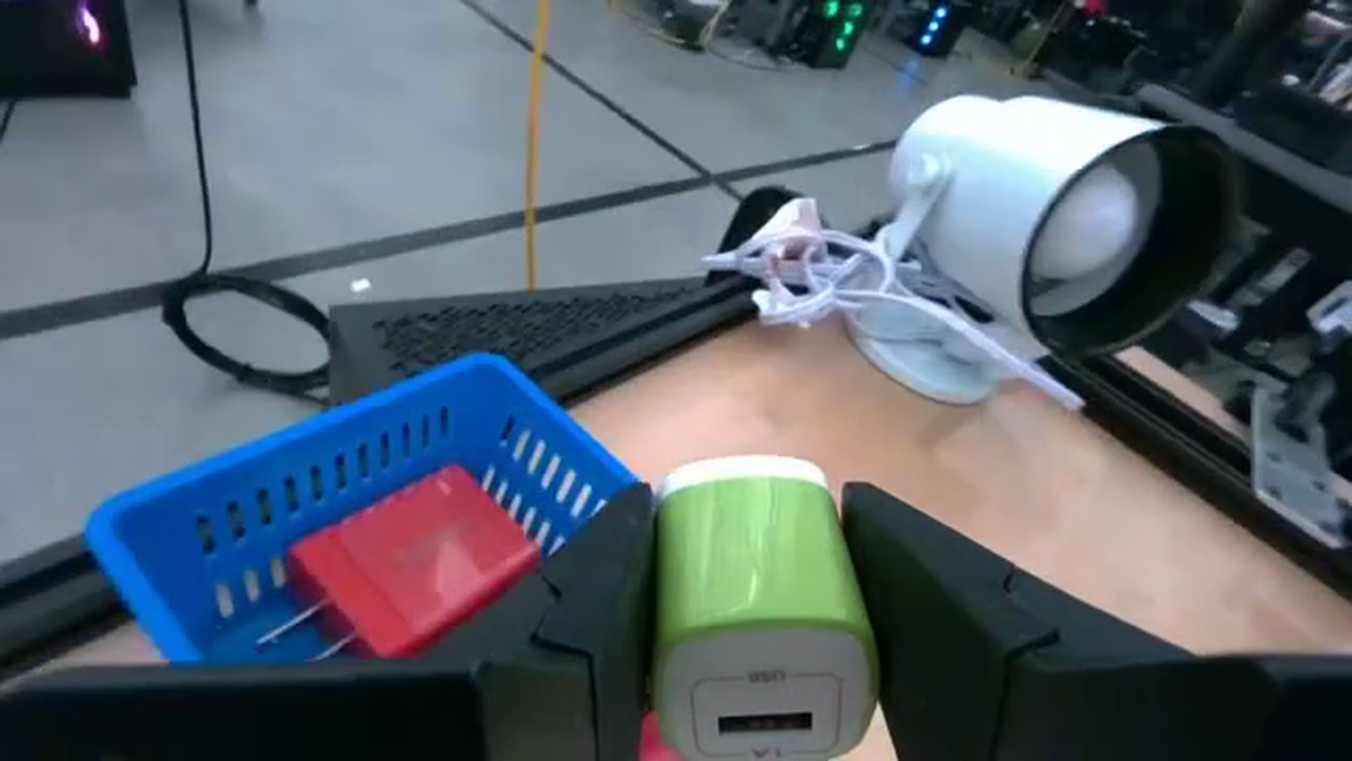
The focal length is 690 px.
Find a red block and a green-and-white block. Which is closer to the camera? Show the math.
Red block: pixel (412, 561), depth ≈ 19.3 cm
Green-and-white block: pixel (738, 603), depth ≈ 8.0 cm
Comparison: 8.0 < 19.3
Answer: green-and-white block
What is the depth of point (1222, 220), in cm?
31.4
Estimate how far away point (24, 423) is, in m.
1.12
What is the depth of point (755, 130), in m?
3.22
